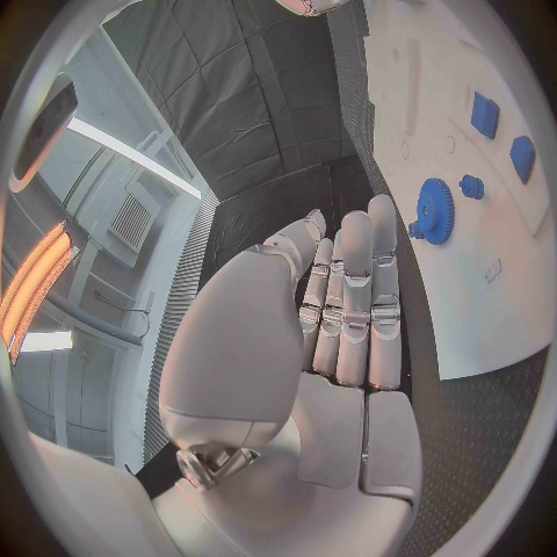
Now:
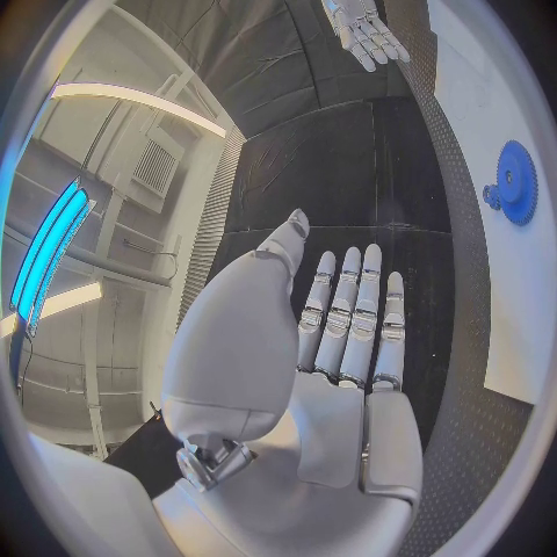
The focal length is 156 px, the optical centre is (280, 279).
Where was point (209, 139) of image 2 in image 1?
[184, 199]
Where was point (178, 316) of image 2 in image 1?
[150, 377]
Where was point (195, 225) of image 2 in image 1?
[168, 283]
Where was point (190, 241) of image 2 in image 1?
[163, 299]
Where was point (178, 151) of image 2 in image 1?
[154, 207]
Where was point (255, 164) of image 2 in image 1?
[228, 226]
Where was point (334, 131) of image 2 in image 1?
[298, 193]
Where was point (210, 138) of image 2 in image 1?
[185, 198]
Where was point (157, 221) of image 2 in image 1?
[129, 276]
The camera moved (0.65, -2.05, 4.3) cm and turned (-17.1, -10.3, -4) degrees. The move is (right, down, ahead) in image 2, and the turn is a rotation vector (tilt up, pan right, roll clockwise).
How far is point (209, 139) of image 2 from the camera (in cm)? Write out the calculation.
Same point in image 1: (184, 199)
Lens distortion: too large to triangulate
Depth ≈ 154.7 cm
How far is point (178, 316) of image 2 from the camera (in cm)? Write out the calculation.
Same point in image 1: (150, 377)
Lens distortion: too large to triangulate
Depth ≈ 118.9 cm
